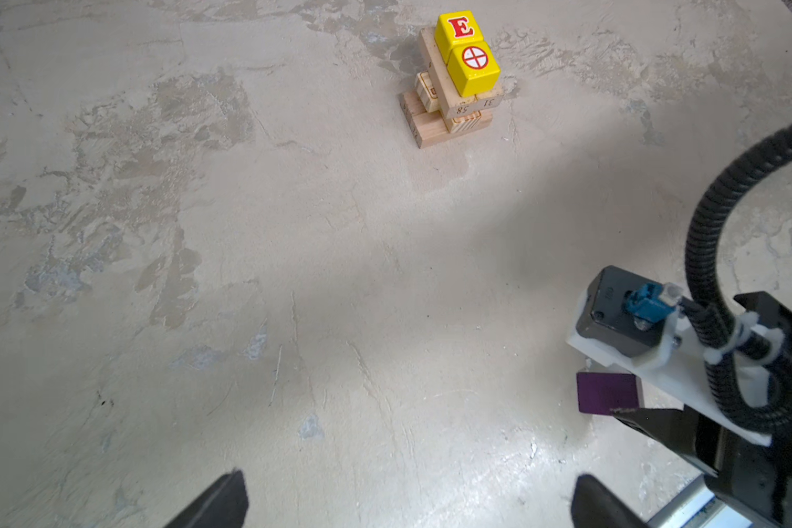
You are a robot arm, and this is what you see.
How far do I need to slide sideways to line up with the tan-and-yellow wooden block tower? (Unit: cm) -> Right: 4.0 cm.
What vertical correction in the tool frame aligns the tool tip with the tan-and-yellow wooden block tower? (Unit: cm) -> Up: 6.8 cm.
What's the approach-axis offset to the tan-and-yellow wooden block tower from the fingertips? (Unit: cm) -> 24.3 cm.
